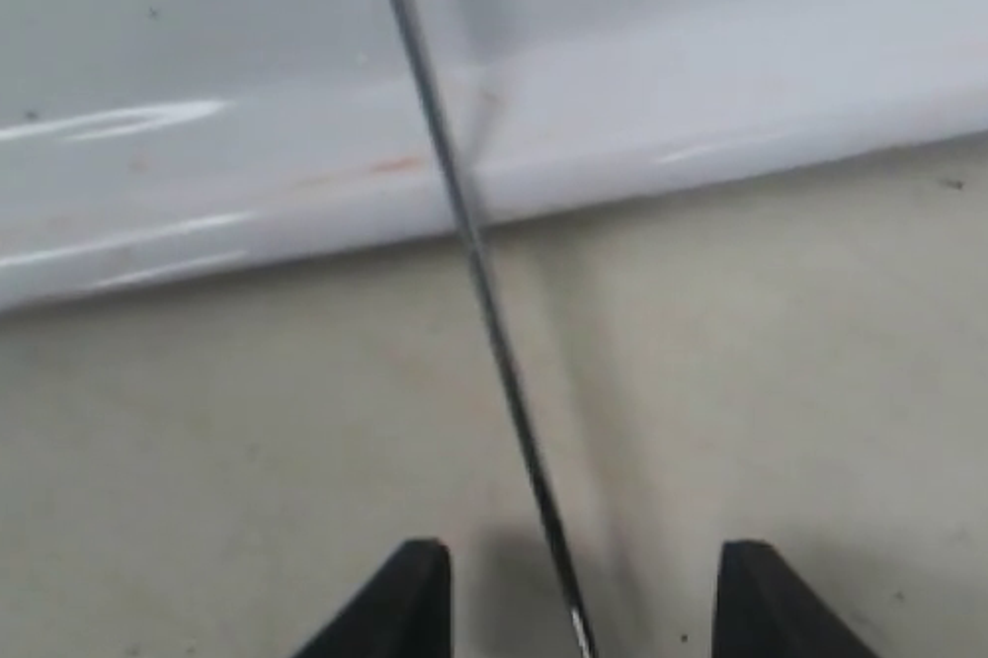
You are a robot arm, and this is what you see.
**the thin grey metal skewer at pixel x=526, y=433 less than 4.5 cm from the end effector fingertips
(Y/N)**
Y.

